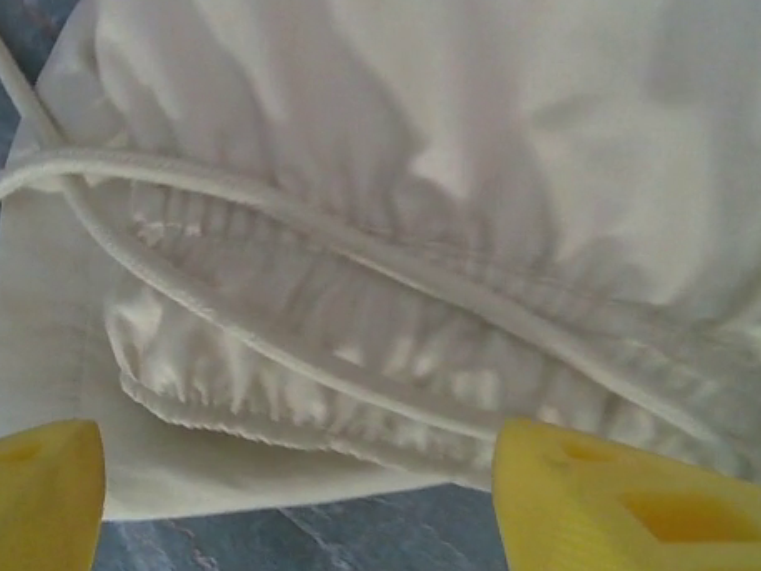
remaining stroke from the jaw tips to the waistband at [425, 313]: 0.037m
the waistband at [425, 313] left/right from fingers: right by 0.025m
